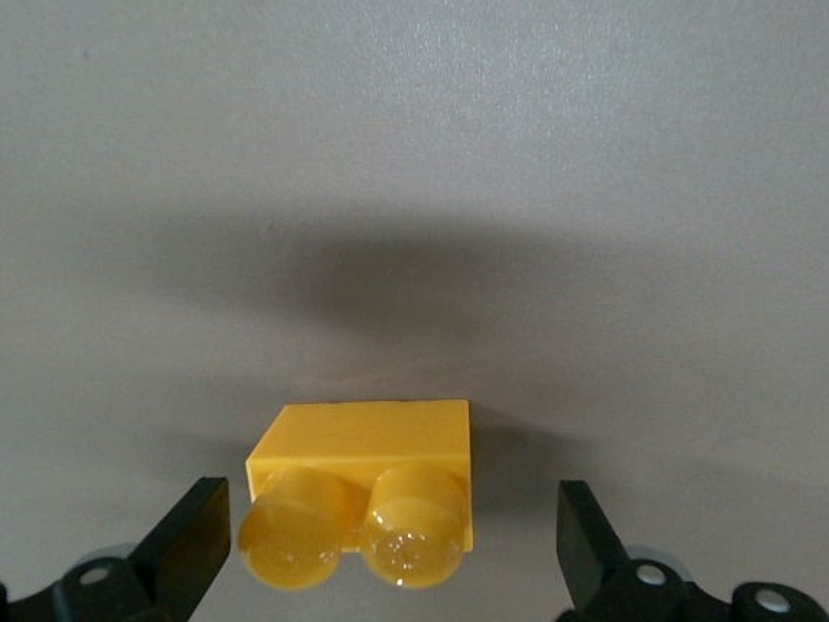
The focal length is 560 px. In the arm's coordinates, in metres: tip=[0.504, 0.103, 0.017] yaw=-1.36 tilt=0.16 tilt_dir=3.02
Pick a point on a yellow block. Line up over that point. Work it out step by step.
Yellow block: at (362, 495)
Going straight down, the gripper lands at: (396, 493)
Gap right in the image ≈ -0.008 m
Gap up in the image ≈ 0.007 m
Image right, in the arm's axes = (cos(yaw), sin(yaw)) = (cos(-1.36), sin(-1.36)) = (0.209, -0.978)
Image up, in the arm's axes = (-sin(yaw), cos(yaw)) = (0.978, 0.209)
Move = gap right × image right + gap up × image up = -0.008 × (0.209, -0.978) + 0.007 × (0.978, 0.209) = (0.005, 0.009) m
New position = tip + move = (0.504, 0.103) + (0.005, 0.009) = (0.509, 0.112) m
Length of the move = √(0.005² + 0.009²) = 0.010 m
Lined up before the move (within 0.02 m)? 0.010 < 0.02, so yes
